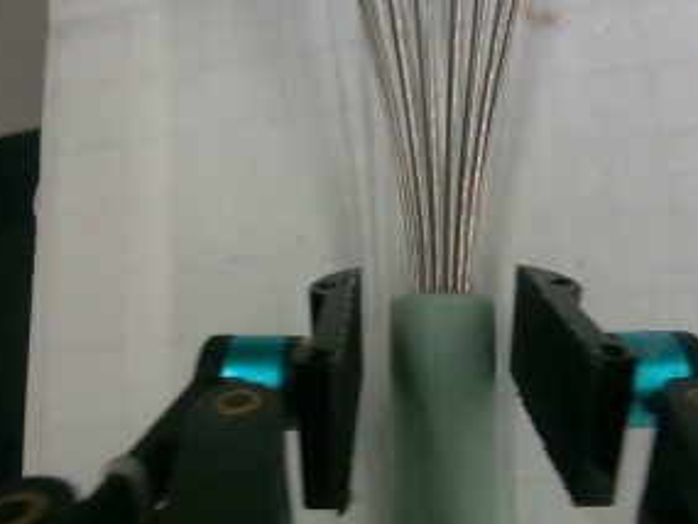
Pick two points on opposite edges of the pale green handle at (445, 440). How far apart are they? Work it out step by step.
Actual size ≈ 1.7 cm
Edge pixels: (393, 440), (495, 440)
Apparent size = 495 - 393 = 102 px
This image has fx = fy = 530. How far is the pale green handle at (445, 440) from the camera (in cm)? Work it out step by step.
Depth = focal length * actual size / apparent size = 530 * 1.7 / 102 = 8.8 cm
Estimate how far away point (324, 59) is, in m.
0.15
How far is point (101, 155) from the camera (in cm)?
15.2
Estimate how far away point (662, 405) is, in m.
0.06
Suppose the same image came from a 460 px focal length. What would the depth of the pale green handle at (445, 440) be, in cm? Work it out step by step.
Depth = focal length * actual size / apparent size = 460 * 1.7 / 102 = 7.7 cm
